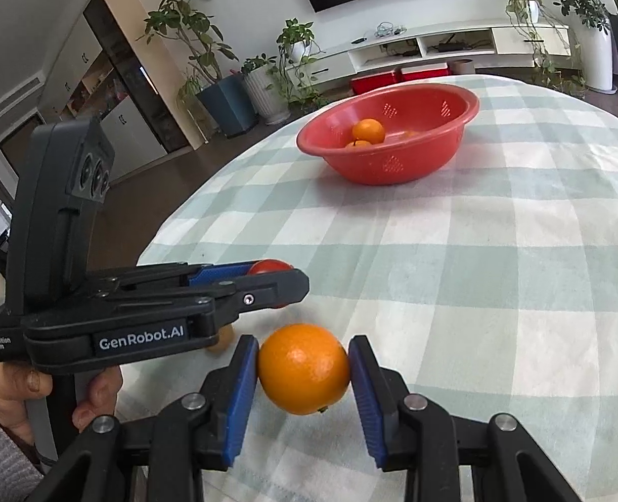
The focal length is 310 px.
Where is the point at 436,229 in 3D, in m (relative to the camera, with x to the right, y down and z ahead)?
(0.095, -0.017, 0.217)

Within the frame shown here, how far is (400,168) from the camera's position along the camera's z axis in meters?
0.25

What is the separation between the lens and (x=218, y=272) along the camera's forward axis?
0.18m

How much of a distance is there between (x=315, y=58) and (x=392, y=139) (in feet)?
6.39

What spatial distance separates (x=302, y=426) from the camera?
0.480ft

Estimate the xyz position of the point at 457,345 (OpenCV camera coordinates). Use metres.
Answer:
(0.080, 0.050, 0.148)

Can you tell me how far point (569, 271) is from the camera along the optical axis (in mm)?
142

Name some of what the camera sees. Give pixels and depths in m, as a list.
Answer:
- orange [304,368]: 0.105 m
- table [529,269]: 0.159 m

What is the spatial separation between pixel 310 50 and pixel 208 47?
2.929 feet

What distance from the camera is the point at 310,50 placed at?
1.98 meters

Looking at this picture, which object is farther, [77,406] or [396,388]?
[77,406]

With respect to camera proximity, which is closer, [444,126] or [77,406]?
[77,406]

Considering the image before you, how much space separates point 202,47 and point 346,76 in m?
1.34

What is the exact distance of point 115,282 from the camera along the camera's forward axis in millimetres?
139

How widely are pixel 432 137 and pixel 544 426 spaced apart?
0.20 m

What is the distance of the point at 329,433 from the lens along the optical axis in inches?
5.44

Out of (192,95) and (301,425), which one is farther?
(192,95)

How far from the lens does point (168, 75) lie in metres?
2.50
